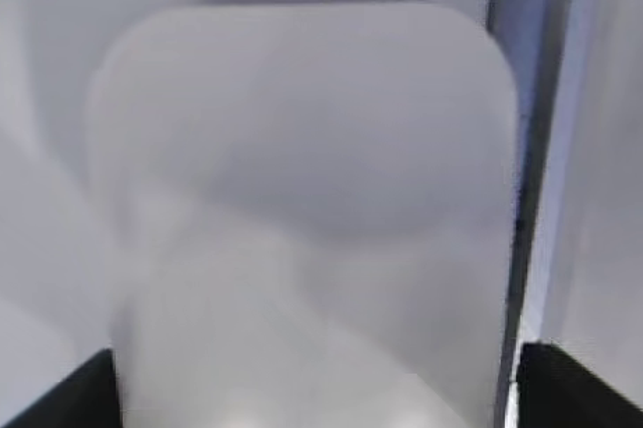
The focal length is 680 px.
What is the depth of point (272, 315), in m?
0.11
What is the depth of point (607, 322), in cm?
17.0
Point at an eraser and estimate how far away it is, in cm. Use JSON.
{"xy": [307, 286], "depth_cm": 11.3}
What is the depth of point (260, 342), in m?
0.12
